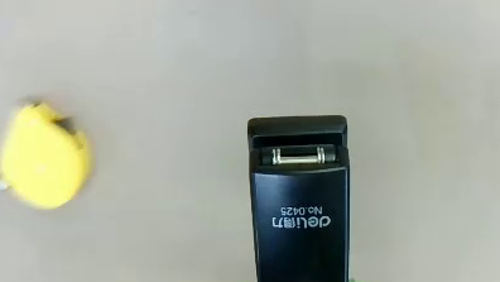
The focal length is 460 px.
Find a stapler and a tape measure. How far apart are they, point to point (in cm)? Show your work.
Stapler: at (299, 266), depth ≈ 12.0 cm
Tape measure: at (44, 156), depth ≈ 25.6 cm
Gap across the image ≈ 16.2 cm
Depth gap = 25.6 − 12.0 = 13.6 cm
Distance = √(gap across the image² + depth gap²) = √(16.2² + 13.6²) = 21.2 cm
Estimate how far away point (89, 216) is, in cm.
29.9
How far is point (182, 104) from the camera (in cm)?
27.0
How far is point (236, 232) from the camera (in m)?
0.306
